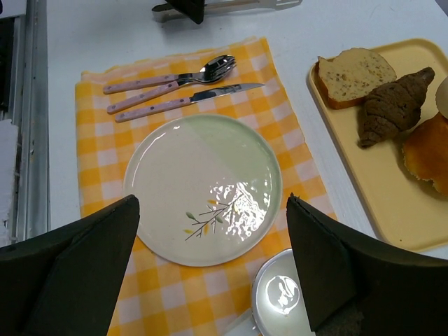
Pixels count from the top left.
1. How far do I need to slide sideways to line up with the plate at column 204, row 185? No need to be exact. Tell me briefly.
I'd say 2 cm to the left.
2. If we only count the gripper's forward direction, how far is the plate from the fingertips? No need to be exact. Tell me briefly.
Still 14 cm.
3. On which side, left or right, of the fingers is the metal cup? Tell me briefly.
Confirmed: right.
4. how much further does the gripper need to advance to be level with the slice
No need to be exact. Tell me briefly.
Approx. 29 cm.
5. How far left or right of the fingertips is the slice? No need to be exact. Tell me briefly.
For the slice: 20 cm to the right.
